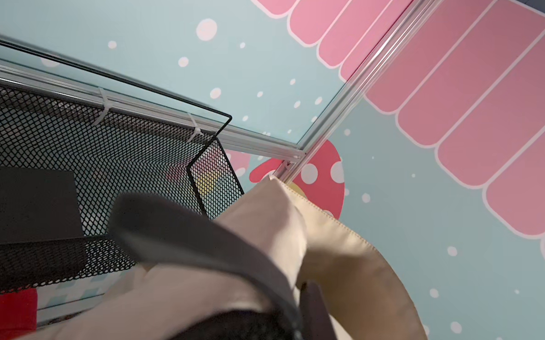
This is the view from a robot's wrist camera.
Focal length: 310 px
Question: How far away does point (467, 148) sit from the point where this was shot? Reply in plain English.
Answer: Around 579 mm.

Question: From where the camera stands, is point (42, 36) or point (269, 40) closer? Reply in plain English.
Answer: Point (42, 36) is closer.

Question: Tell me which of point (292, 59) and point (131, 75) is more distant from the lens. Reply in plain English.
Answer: I think point (292, 59).

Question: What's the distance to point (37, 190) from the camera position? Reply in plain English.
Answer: About 306 mm from the camera.

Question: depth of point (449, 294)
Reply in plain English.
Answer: Looks like 586 mm.

